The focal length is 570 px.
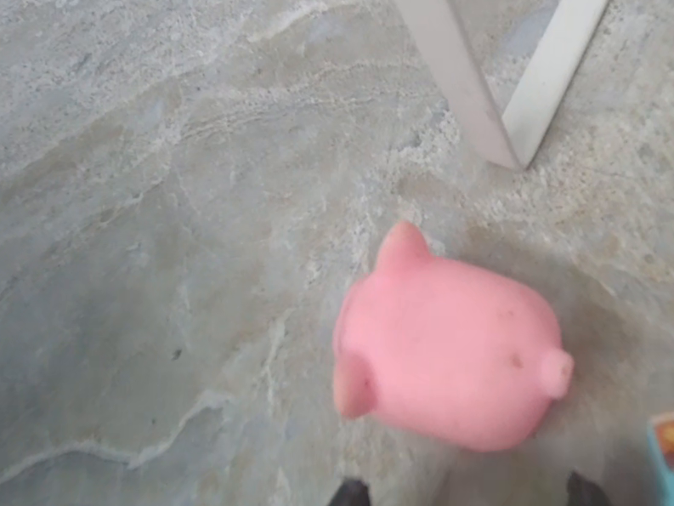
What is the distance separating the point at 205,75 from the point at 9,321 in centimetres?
8.5

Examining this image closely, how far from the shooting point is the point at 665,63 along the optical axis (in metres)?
0.119

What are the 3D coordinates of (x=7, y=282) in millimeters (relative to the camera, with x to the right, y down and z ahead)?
(-92, 6, 197)

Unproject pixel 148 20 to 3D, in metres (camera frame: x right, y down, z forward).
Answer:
(-0.064, -0.079, 0.217)

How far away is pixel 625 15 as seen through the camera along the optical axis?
0.421 ft

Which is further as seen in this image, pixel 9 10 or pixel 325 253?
pixel 9 10

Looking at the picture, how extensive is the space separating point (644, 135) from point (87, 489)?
5.86 inches

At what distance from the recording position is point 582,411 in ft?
0.347

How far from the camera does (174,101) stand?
0.194 m

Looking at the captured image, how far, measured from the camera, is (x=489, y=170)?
0.133 meters

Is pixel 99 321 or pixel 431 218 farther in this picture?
pixel 99 321

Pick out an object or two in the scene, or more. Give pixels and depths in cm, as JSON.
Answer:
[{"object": "loose pig", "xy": [449, 353], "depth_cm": 9.6}]

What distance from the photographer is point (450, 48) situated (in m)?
0.094

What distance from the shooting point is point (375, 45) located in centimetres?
16.4

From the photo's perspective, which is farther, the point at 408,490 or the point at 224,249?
the point at 224,249

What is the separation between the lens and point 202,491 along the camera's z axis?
5.52 inches

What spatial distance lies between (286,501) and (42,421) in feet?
0.241

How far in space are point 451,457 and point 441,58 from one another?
0.072 m
